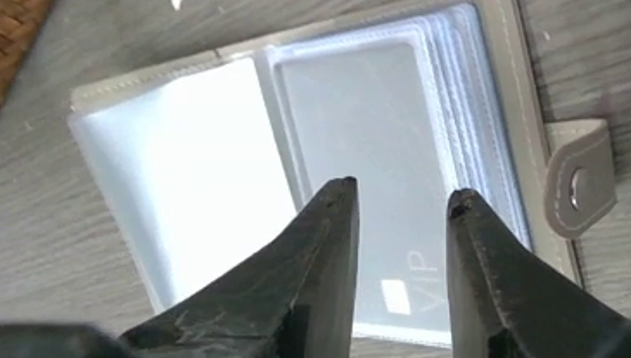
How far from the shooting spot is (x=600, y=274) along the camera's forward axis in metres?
0.20

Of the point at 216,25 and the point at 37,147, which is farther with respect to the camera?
the point at 37,147

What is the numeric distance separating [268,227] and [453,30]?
0.315 feet

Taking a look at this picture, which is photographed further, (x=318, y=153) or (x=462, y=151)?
(x=318, y=153)

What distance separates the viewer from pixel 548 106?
192 millimetres

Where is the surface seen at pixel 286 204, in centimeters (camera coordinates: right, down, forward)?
(-0.9, 0.8, 24.7)

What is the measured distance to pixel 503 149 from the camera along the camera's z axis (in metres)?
0.19

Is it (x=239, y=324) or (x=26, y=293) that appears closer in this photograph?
(x=239, y=324)

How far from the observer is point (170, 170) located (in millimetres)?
251

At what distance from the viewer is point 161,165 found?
0.821 feet

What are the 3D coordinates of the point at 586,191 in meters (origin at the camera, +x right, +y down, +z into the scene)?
(0.064, 0.003, 0.171)

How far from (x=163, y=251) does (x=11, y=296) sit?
6.68 inches

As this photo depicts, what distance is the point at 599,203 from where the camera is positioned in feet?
0.58

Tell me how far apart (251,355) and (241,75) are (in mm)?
181

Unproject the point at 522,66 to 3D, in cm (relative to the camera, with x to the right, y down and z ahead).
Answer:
(5.5, -3.0, 19.1)

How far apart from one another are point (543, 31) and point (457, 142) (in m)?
0.04

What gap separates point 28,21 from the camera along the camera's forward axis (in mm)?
293

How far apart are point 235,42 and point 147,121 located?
1.51 inches

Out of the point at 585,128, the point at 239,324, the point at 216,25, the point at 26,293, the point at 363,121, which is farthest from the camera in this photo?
the point at 26,293

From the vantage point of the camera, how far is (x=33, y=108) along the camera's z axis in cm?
33.3

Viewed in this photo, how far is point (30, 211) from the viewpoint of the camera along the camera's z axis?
36.0cm

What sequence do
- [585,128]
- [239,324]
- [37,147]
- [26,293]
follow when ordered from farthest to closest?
1. [26,293]
2. [37,147]
3. [585,128]
4. [239,324]

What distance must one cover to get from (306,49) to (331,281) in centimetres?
12.4
